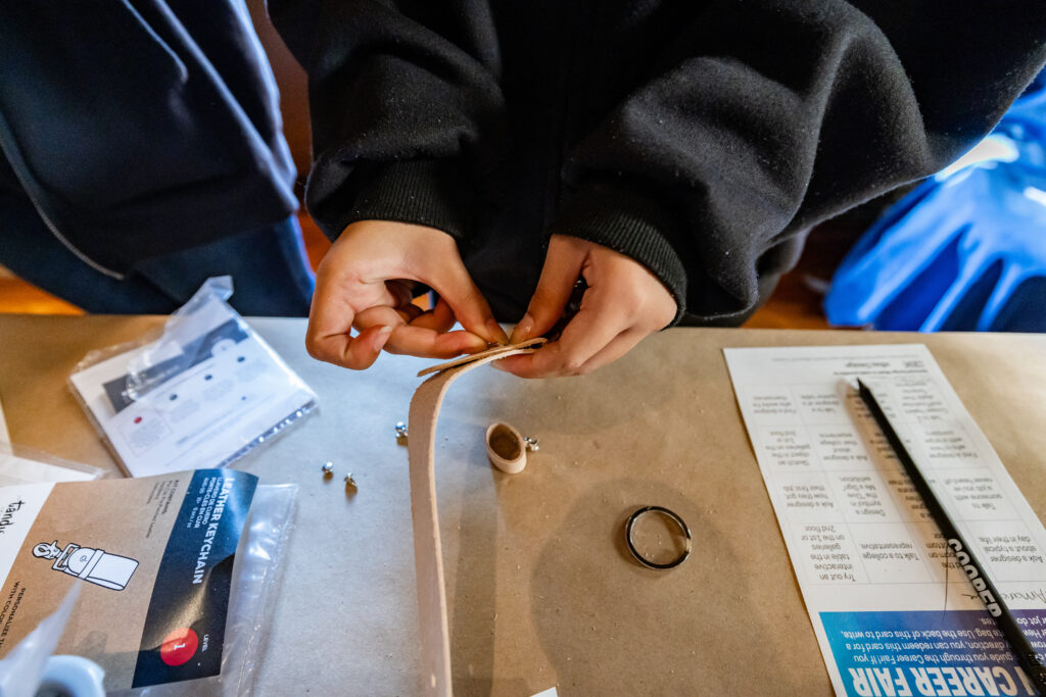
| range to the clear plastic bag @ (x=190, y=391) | 31 cm |
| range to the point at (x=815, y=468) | 28 cm |
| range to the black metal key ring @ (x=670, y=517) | 26 cm |
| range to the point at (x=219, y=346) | 32 cm |
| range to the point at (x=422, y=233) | 26 cm |
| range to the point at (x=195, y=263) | 41 cm |
